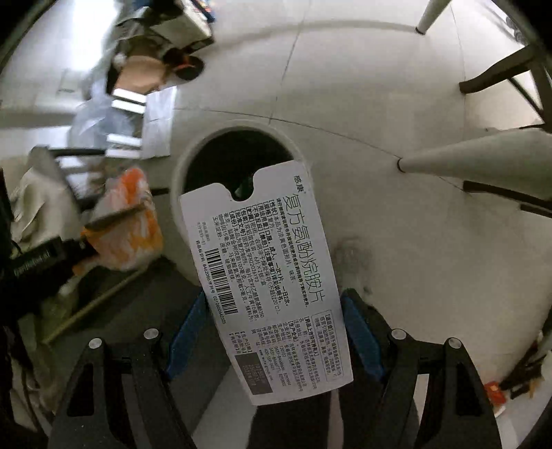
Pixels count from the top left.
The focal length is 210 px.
real distance the flattened white medicine box at [266, 276] to the dark mat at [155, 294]: 0.572 m
the flattened white medicine box width (real): 0.073 m
the dark mat depth (from camera): 0.545 m
